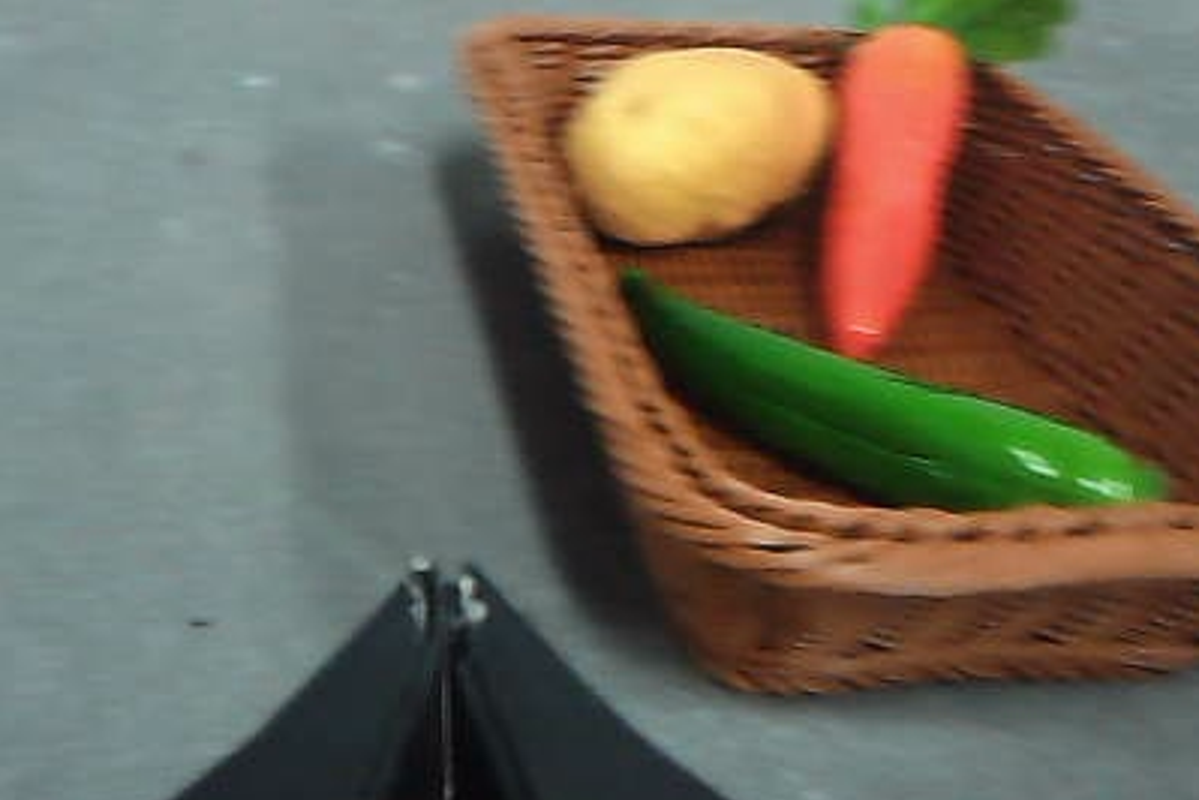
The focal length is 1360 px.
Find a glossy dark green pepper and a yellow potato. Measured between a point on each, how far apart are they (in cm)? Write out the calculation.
Glossy dark green pepper: at (909, 440), depth: about 32.2 cm
Yellow potato: at (695, 139), depth: about 42.0 cm
Offset in the image plane: about 9.1 cm
Depth offset = 42.0 - 32.2 = 9.8 cm
Total distance = sqrt(offset in the image plane^2 + depth offset^2) = sqrt(9.1^2 + 9.8^2) = 13.4 cm
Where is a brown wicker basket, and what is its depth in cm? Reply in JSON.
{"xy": [1089, 302], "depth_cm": 39.9}
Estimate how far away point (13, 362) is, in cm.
38.0
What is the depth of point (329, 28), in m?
0.647
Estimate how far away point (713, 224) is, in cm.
43.6
